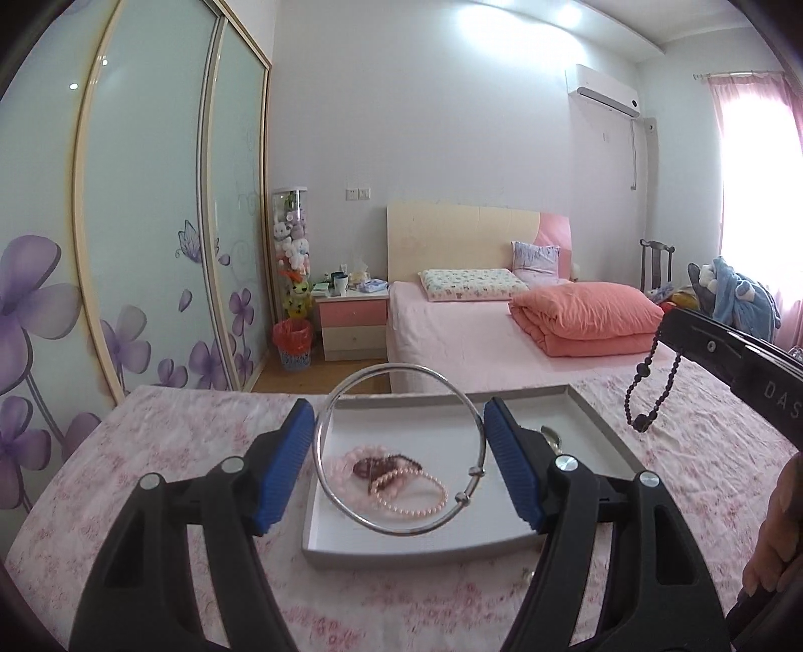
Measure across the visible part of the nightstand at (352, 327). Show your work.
Actual span: about 46.5 cm
Edge pixels: (351, 291), (354, 359)
Apparent span = sqrt((354 - 351)^2 + (359 - 291)^2) = 68 px
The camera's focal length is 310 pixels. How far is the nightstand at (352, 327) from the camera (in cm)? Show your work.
Distance = focal length * actual span / apparent span = 310 * 46.5 / 68 = 212.0 cm
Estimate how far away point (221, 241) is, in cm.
137.9
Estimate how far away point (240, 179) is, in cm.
153.3
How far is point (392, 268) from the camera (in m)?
2.156
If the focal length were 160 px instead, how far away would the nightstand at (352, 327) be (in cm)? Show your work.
Distance = focal length * actual span / apparent span = 160 * 46.5 / 68 = 109.4 cm
